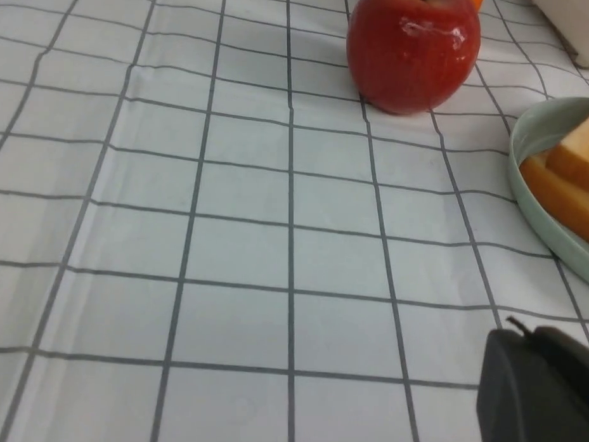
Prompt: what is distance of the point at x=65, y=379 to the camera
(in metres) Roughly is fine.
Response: That's 0.20 metres.

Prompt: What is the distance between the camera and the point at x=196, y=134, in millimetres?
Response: Somewhere near 308 millimetres.

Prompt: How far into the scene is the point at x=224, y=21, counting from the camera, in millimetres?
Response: Maybe 397 millimetres.

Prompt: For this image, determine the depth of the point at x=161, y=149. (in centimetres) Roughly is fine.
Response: Close to 29 centimetres.

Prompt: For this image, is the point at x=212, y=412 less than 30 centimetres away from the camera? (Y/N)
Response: Y.

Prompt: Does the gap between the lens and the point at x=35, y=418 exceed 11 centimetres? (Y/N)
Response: Y.

